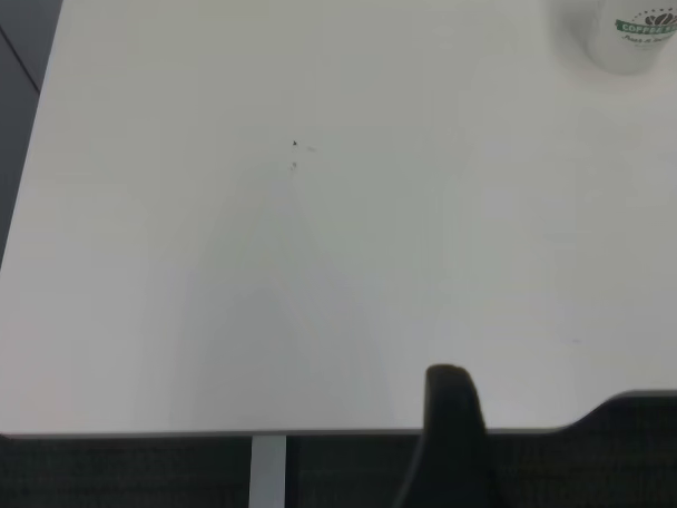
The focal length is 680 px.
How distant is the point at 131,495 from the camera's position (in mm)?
1235

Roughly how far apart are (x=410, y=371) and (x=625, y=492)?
93.1cm

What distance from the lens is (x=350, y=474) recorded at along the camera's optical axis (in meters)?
1.24

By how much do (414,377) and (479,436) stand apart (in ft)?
1.25

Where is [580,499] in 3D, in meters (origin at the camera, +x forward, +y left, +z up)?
(1.209, -0.428, -0.435)

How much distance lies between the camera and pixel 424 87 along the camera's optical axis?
585 mm

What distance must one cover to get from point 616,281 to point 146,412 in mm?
349

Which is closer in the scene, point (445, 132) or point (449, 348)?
point (449, 348)

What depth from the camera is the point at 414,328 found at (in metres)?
0.49

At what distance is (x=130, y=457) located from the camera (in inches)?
49.73

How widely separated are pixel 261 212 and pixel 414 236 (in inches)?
4.78

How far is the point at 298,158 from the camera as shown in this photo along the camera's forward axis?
1.822ft

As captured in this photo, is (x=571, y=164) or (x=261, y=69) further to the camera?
(x=261, y=69)

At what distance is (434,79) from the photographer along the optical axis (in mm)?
588

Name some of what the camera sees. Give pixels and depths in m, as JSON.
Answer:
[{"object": "cup", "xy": [641, 33], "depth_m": 0.549}]

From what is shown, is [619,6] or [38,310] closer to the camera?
[38,310]

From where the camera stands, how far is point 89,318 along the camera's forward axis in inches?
19.62

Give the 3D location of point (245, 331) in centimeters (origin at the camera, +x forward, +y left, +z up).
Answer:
(49.2, 6.7, -5.6)
